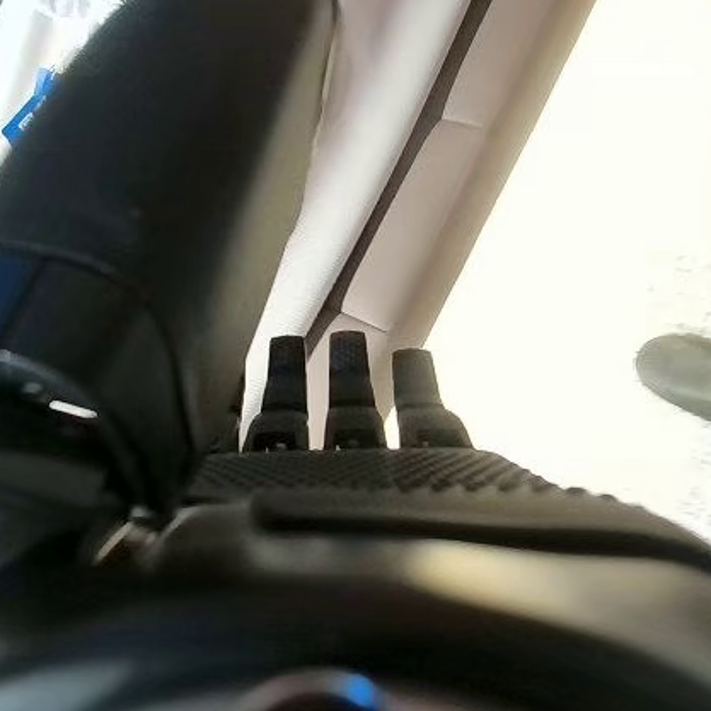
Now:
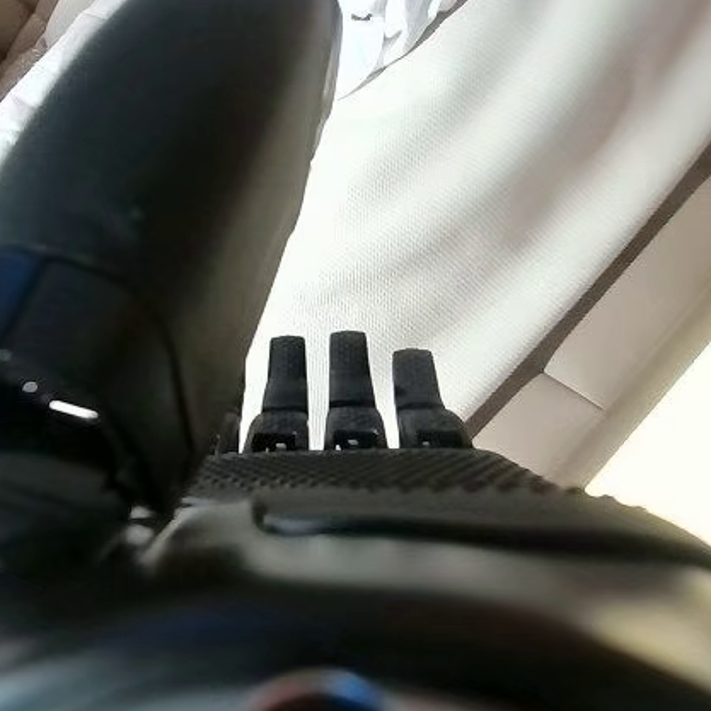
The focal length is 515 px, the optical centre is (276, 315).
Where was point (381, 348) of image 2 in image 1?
hidden
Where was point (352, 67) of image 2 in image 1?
hidden
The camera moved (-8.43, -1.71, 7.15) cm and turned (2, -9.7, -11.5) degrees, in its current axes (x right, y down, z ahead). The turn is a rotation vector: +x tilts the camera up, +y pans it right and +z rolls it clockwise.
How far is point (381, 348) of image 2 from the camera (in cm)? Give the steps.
Same point in image 1: hidden, so can't triangulate
Depth ≈ 46.4 cm
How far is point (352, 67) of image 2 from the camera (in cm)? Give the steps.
Same point in image 1: hidden, so can't triangulate
Depth ≈ 46.9 cm
